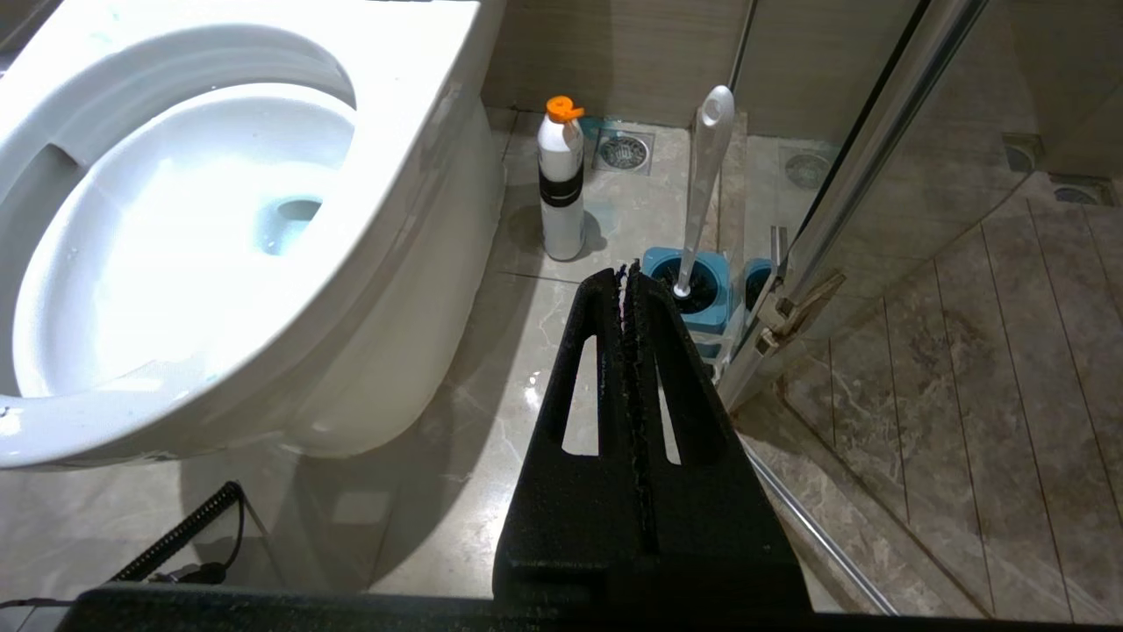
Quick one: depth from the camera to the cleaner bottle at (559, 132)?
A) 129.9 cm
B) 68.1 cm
B) 68.1 cm
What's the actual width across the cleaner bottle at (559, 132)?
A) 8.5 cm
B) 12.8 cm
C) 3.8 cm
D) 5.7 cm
D) 5.7 cm
